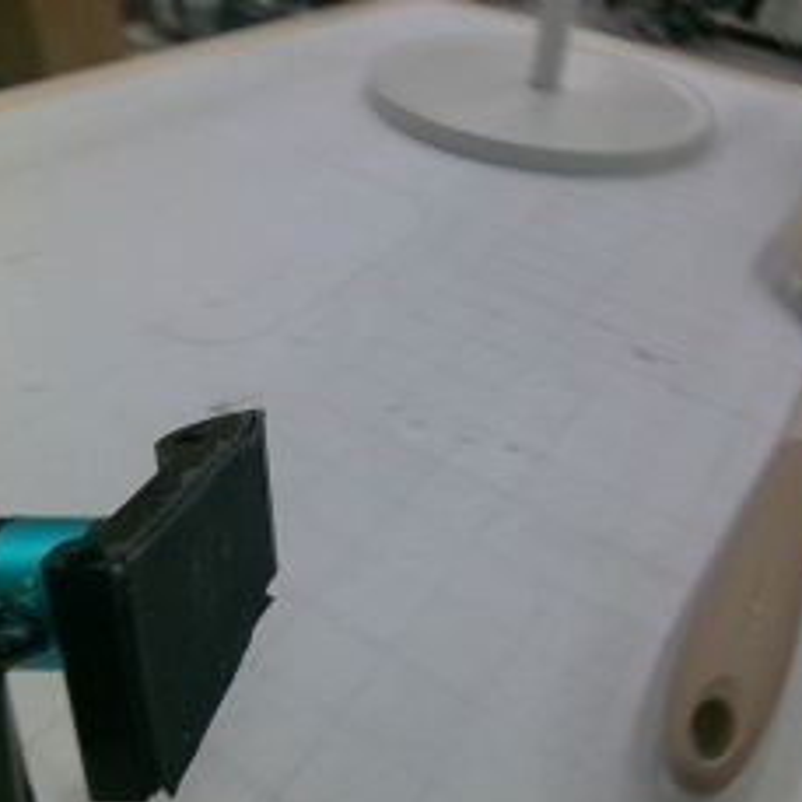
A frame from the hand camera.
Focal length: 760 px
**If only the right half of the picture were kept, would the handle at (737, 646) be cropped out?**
no

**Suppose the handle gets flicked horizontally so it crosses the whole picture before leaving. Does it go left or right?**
left

